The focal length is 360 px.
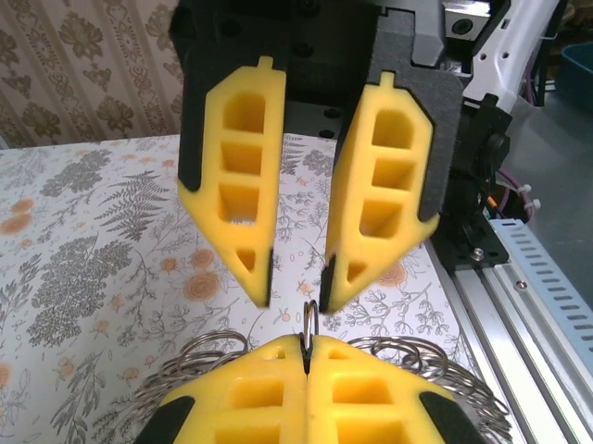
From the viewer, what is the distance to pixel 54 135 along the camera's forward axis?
698 millimetres

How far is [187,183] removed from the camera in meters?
0.093

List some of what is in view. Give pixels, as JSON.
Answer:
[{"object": "keyring", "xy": [310, 319]}]

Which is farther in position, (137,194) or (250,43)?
(137,194)

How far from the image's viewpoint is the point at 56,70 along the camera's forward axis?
24.23 inches

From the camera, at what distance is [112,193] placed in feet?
1.731

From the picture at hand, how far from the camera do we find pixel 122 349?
34.4 centimetres

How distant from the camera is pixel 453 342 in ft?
1.077

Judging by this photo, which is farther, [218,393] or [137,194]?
[137,194]

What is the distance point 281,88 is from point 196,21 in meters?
0.034

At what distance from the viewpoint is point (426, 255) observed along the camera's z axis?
0.406m

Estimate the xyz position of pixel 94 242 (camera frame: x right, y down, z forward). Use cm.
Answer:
(-26.1, 2.6, 45.5)

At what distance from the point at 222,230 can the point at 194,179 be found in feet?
0.049

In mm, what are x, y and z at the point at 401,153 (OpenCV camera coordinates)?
(27, -18, 95)

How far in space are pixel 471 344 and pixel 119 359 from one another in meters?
0.327

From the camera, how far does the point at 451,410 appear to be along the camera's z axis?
0.194 feet

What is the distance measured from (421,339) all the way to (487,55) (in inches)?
10.51

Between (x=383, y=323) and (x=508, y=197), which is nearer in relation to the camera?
(x=383, y=323)
